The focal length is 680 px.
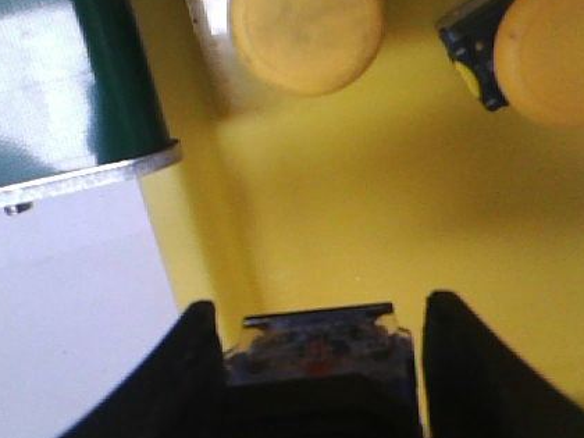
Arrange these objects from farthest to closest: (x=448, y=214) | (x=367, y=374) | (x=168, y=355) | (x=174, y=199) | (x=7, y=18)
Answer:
(x=448, y=214) → (x=174, y=199) → (x=7, y=18) → (x=367, y=374) → (x=168, y=355)

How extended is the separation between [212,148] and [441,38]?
0.289 feet

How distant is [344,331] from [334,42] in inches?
2.75

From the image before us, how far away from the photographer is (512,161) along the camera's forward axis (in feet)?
0.82

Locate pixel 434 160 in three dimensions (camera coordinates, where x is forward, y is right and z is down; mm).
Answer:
(249, 52, -21)

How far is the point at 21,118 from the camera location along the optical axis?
17.7 centimetres

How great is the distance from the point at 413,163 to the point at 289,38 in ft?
0.33

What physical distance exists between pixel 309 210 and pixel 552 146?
0.09m

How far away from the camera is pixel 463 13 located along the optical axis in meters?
0.22

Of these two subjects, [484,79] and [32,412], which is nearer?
[484,79]

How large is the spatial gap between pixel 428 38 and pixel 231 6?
0.322ft

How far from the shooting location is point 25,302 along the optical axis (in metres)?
0.27

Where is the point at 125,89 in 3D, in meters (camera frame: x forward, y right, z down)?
(0.176, -0.043, -0.033)

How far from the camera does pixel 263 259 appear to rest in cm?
26.1

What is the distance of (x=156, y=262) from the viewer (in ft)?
0.87

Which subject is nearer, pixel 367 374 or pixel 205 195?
pixel 367 374

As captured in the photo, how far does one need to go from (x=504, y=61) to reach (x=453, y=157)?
86mm

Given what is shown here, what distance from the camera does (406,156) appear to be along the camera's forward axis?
0.816 ft

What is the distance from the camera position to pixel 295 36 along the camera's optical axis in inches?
6.37

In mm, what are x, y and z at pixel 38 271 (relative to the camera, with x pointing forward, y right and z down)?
(266, -96, 20)

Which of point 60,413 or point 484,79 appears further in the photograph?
point 60,413

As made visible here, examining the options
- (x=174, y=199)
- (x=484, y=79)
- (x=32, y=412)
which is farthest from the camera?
(x=32, y=412)

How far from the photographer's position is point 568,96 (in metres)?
0.17
